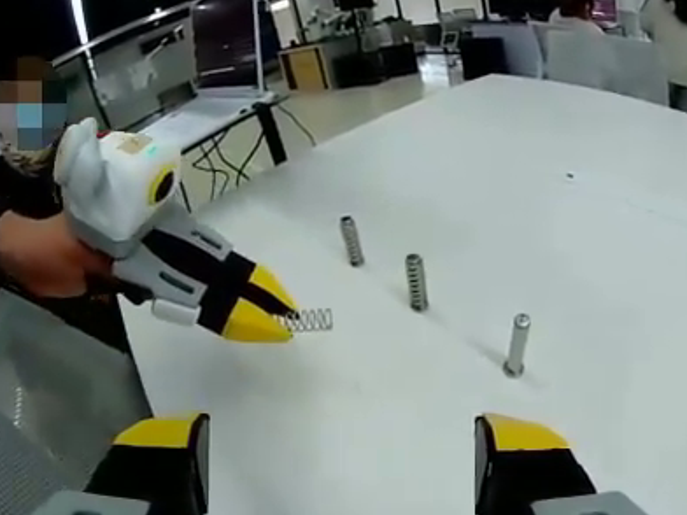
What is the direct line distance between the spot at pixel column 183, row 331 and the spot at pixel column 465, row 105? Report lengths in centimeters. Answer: Close to 77.1 centimeters.
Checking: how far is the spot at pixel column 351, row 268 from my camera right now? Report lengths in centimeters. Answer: The spot at pixel column 351, row 268 sits about 40.3 centimeters away.
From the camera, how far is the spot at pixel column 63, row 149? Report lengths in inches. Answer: I'd estimate 6.2 inches.
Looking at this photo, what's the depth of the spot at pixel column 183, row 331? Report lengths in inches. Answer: Roughly 15.0 inches from the viewpoint.
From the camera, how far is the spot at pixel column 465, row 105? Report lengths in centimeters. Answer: It's roughly 80.0 centimeters from the lens.
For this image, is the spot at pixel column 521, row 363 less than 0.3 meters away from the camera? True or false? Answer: true
